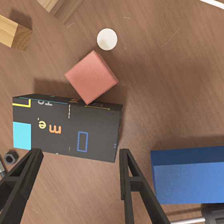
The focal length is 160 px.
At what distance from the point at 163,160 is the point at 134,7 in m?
0.173

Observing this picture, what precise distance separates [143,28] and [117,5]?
0.126 ft

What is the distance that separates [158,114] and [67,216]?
0.674 ft

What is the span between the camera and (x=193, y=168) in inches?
6.72

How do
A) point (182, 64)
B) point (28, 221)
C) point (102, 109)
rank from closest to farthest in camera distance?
point (102, 109) < point (182, 64) < point (28, 221)

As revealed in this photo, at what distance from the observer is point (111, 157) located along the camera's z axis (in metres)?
0.174

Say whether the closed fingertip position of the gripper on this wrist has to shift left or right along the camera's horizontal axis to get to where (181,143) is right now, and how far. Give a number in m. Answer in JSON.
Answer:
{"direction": "right", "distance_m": 0.107}

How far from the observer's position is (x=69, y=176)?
0.765ft

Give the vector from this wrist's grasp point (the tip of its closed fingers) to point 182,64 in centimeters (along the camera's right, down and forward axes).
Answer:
(10.0, -7.9, 8.4)

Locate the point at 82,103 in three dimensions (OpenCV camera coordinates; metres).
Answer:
(-0.032, -0.010, 0.181)

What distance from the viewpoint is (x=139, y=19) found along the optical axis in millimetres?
181

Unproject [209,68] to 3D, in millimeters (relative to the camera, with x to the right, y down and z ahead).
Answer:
(110, -49, 183)

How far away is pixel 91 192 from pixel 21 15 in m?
0.248

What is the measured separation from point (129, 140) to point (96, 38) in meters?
0.132

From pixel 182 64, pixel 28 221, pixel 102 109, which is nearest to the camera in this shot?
pixel 102 109

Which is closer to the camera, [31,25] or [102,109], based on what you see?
[102,109]

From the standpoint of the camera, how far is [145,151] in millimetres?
212

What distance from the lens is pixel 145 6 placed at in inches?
7.00

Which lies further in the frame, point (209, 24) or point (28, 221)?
point (28, 221)

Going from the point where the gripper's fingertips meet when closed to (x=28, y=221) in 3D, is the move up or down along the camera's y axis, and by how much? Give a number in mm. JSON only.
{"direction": "down", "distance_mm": 150}

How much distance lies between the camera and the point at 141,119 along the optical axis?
204mm

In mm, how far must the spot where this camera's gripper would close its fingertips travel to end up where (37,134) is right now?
99

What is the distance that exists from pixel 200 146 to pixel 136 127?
0.082 metres

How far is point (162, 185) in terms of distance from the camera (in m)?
0.179

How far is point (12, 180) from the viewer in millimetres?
81

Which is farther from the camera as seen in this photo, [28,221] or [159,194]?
[28,221]

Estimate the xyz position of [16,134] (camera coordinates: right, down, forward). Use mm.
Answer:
(-106, 26, 181)
